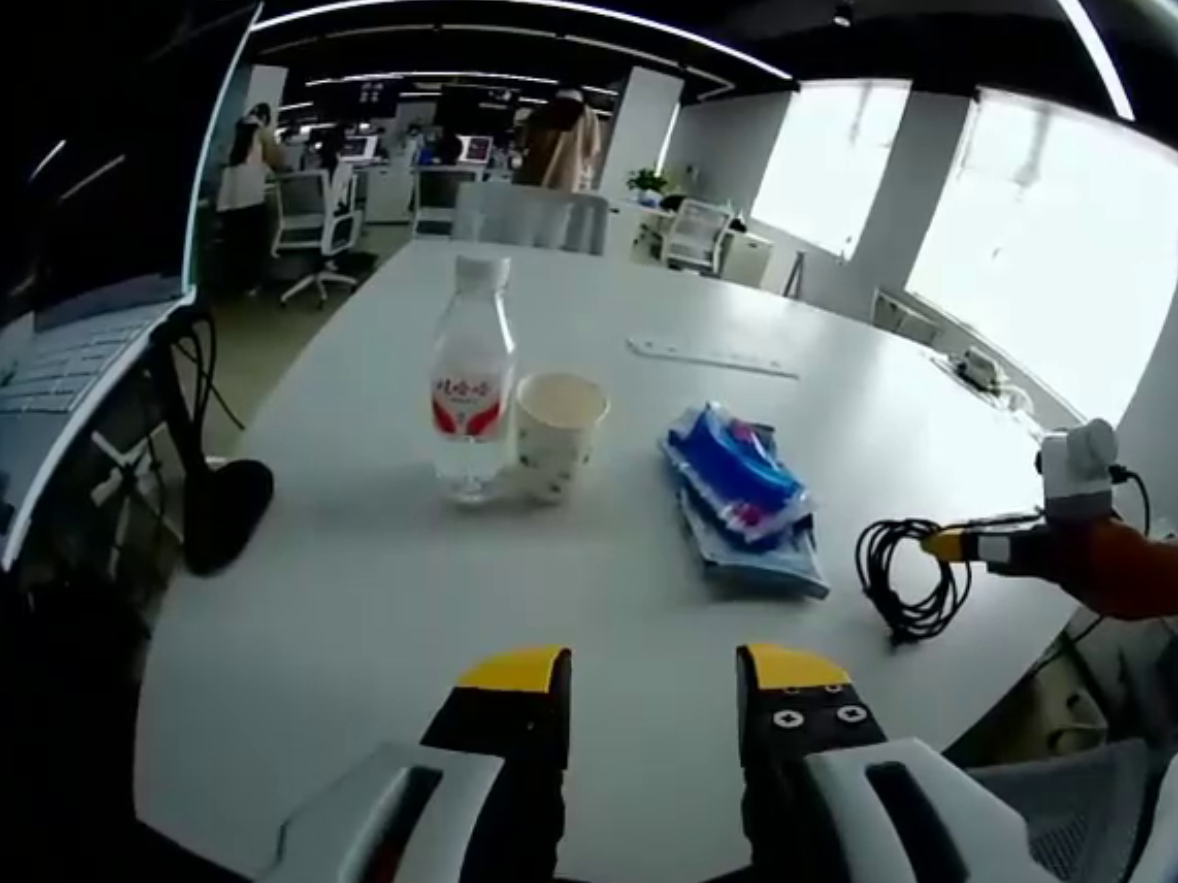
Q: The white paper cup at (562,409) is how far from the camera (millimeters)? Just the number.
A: 331
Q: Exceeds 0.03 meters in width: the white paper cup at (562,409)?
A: yes
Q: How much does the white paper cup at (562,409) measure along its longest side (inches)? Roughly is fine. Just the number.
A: 4
